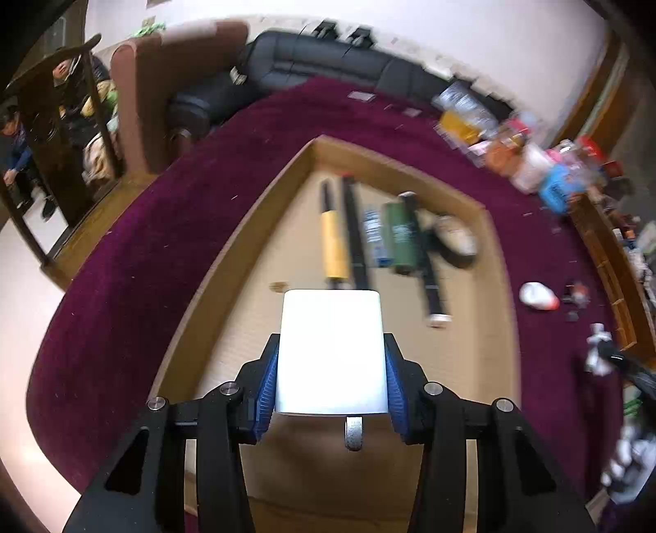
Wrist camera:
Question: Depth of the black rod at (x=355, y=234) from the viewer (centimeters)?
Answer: About 19.1 cm.

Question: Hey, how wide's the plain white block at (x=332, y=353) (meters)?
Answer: About 0.044 m.

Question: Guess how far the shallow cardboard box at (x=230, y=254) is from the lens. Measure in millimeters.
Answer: About 138 mm.

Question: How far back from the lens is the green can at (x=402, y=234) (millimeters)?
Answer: About 201 mm.

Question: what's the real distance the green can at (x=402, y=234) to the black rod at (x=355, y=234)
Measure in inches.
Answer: About 1.7 in.

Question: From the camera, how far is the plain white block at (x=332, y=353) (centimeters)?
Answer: About 10.0 cm.

